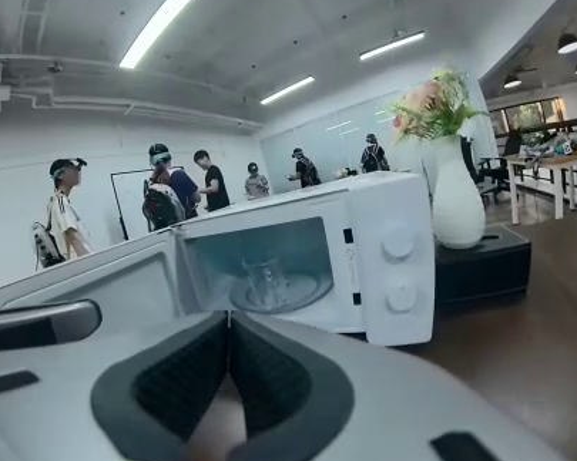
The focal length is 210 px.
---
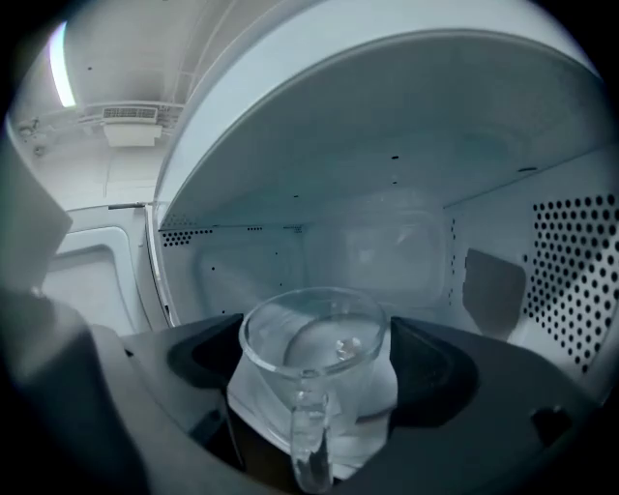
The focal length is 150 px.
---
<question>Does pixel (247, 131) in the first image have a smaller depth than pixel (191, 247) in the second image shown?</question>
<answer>No</answer>
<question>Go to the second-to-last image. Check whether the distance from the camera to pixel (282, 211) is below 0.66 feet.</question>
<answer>No</answer>
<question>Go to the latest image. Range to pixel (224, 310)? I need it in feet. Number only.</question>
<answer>0.6</answer>
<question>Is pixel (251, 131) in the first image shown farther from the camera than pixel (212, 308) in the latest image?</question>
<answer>Yes</answer>
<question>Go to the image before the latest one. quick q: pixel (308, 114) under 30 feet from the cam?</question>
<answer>Yes</answer>
